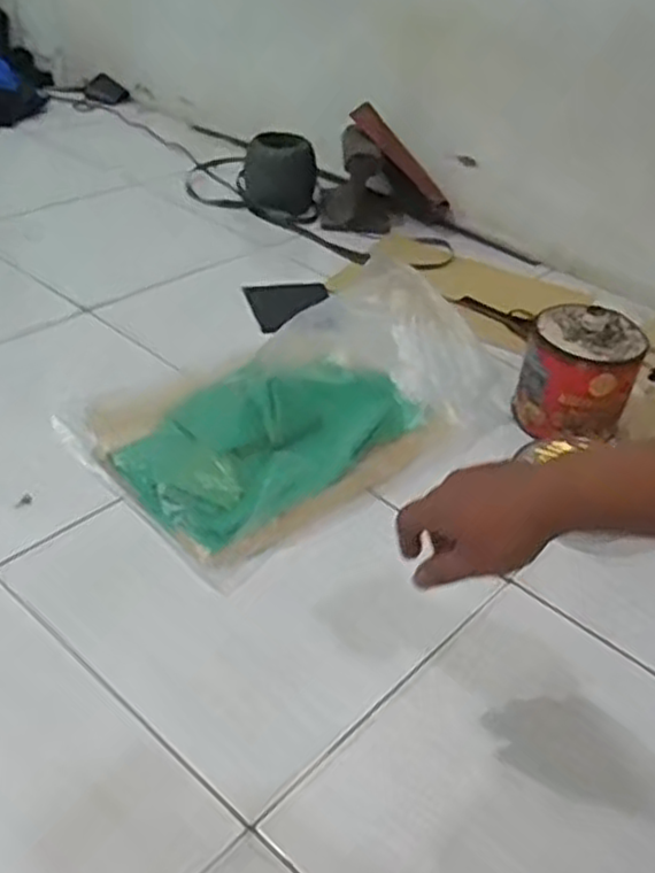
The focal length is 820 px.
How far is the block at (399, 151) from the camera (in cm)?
165.7
